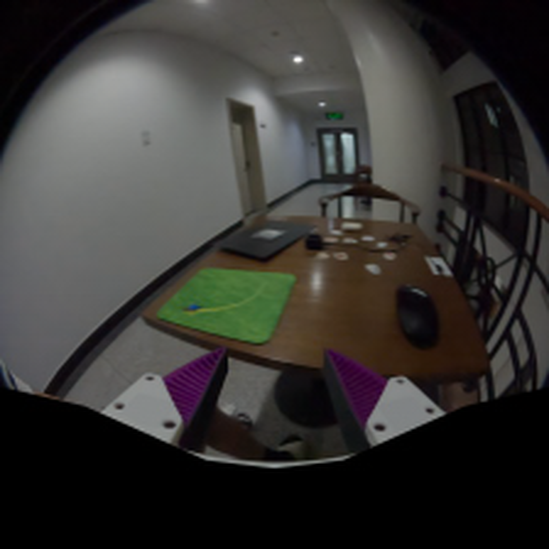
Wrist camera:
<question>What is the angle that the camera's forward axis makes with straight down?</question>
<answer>59 deg</answer>
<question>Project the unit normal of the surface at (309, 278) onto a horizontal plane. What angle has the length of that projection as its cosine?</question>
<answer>90 deg</answer>
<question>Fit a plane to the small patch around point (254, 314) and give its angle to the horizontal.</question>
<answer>1 deg</answer>
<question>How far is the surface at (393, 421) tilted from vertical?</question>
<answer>63 deg</answer>
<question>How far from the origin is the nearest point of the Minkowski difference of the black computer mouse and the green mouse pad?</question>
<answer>199 mm</answer>
